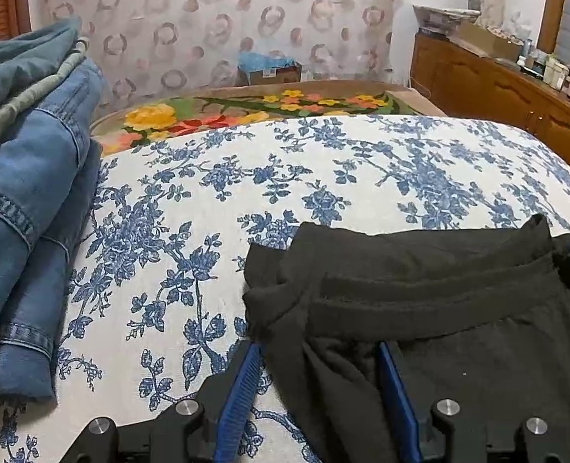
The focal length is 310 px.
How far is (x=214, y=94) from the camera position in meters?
1.215

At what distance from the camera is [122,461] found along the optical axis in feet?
0.190

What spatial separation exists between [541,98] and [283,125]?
1.411 metres

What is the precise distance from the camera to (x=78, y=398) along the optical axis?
11.4cm

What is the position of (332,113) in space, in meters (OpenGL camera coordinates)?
(0.153, 0.409, -1.013)

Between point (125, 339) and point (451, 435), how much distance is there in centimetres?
15.0

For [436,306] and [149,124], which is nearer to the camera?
[436,306]

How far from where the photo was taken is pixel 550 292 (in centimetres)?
13.3

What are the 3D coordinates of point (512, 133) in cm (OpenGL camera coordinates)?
(31.0, 15.3, -33.6)

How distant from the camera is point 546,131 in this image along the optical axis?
0.975 m

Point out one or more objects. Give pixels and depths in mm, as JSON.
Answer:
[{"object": "cardboard box", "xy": [270, 70], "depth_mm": 1616}, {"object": "cluttered wooden dresser", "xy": [551, 103], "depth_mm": 905}, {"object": "blue-flowered bedspread", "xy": [326, 178], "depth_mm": 230}, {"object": "bright flowered blanket", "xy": [250, 108], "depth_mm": 1078}]

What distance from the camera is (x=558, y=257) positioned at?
0.464ft

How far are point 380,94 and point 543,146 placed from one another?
1.010 meters

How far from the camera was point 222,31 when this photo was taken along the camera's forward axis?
1.566m

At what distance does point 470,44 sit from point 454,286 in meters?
1.921

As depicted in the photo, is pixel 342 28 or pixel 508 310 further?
pixel 342 28

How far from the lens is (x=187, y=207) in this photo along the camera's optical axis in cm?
21.2

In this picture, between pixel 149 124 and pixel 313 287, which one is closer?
pixel 313 287
